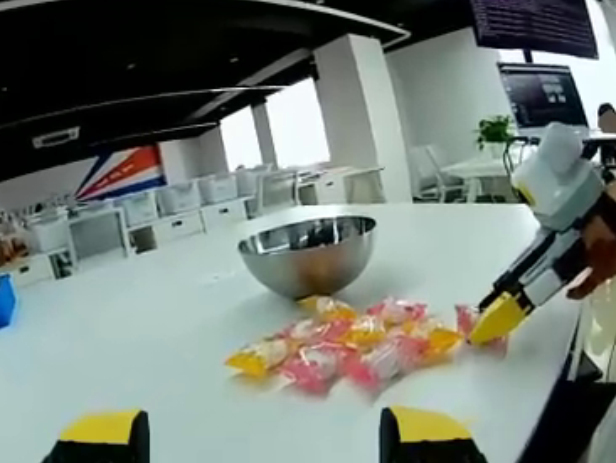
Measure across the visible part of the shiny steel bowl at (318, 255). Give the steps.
Physical span: about 15.6 cm
Edges: (248, 267), (370, 249)
Apparent span = sqrt((370 - 248)^2 + (267 - 249)^2) = 123 px
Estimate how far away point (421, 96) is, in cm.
451.2
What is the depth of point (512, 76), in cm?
80.2
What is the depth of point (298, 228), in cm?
58.4
